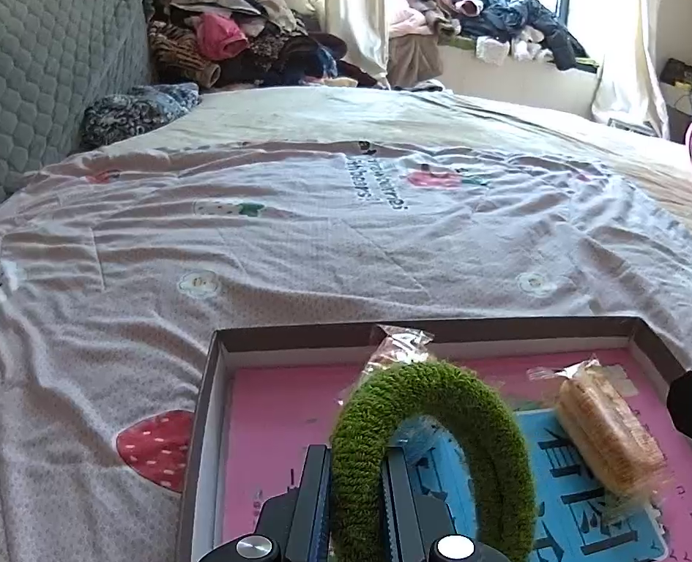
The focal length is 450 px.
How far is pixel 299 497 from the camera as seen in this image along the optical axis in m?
0.092

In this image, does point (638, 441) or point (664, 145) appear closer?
point (638, 441)

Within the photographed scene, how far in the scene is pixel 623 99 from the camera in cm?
225.1

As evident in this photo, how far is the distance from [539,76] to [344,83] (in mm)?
1471

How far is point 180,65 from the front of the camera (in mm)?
1325

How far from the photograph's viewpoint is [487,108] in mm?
1200

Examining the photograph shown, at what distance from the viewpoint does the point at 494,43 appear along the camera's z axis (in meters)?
2.291

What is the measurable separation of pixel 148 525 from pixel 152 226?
0.321 m

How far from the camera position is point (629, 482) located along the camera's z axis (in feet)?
0.604

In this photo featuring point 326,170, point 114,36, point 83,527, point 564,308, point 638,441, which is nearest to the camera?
point 83,527

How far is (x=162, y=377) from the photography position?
266 mm

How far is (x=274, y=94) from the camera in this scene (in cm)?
124.5

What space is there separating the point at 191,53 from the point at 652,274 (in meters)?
1.464

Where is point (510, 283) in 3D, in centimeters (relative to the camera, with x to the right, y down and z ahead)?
(13.6, 0.0, 35.9)

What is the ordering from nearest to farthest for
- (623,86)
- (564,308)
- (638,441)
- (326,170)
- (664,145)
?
(638,441) → (564,308) → (326,170) → (664,145) → (623,86)

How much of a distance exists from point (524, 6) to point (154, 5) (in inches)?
82.68

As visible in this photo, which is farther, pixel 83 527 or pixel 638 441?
pixel 638 441

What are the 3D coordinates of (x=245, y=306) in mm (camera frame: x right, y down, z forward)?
(-73, 18, 325)

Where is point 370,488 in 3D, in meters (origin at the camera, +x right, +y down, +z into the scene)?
(0.006, 0.051, 0.103)

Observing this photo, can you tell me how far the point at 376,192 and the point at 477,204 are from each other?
118 mm

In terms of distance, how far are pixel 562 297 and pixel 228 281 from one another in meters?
0.270

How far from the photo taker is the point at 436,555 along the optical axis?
7.1 cm

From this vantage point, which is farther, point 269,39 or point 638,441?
point 269,39
